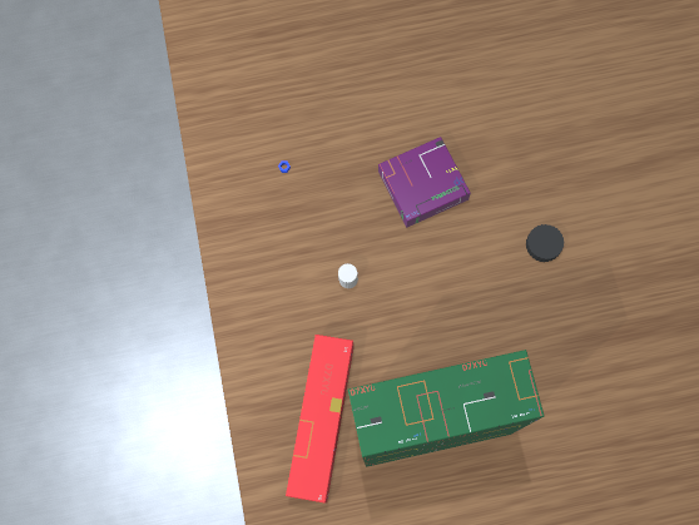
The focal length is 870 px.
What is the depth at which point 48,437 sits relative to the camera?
1646 mm

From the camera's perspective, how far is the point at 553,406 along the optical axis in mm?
987

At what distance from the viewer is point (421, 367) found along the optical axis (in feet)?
3.294

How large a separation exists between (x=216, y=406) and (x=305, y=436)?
2.414ft

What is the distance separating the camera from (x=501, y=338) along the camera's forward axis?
39.76 inches

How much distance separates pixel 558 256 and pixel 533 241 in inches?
1.43

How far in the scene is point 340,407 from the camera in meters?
0.956

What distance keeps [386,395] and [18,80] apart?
4.572ft

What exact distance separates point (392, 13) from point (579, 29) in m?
0.242

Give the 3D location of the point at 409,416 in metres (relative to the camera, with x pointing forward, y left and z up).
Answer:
(0.780, -0.054, -0.139)

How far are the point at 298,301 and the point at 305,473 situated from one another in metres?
0.204

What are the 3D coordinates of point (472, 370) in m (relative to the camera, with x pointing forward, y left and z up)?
(0.789, -0.113, -0.098)

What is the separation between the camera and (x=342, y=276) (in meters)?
1.006

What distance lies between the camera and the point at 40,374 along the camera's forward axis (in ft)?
5.510

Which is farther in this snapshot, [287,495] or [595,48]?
[595,48]

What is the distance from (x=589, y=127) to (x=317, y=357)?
17.57 inches

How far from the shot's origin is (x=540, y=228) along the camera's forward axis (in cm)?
102.9

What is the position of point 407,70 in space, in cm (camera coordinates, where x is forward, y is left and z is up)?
(110.7, -7.5, 24.5)

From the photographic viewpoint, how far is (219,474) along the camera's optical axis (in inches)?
63.65
